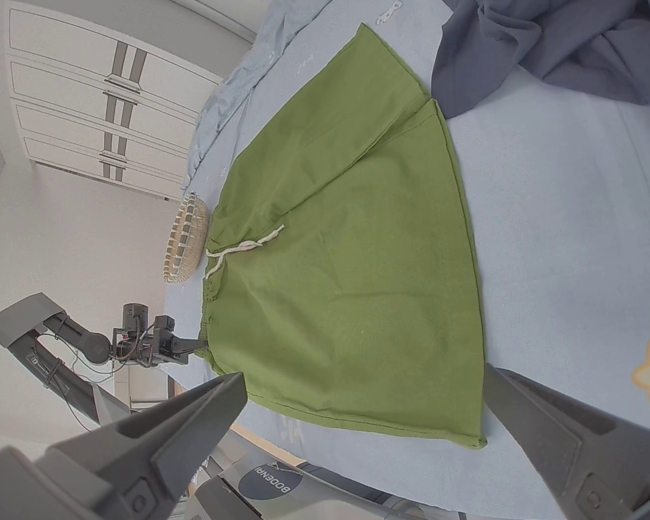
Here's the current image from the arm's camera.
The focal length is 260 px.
Prompt: Between the surface at (383, 411) and the surface at (344, 149), what's the distance?
A. 54.2 cm B. 25.0 cm
Response: B. 25.0 cm

Prompt: Between the surface at (557, 148) and the surface at (564, 345), what's the distance?
A. 21.5 cm B. 36.8 cm C. 12.6 cm
Response: C. 12.6 cm

Prompt: Between the surface at (490, 276) and the surface at (463, 180), what's the distance?
A. 32.2 cm B. 3.7 cm C. 7.6 cm D. 15.6 cm
Response: C. 7.6 cm

Prompt: Work out whether the surface at (192, 318) or the surface at (344, 149) is the more distant one.
A. the surface at (344, 149) B. the surface at (192, 318)
Response: B. the surface at (192, 318)

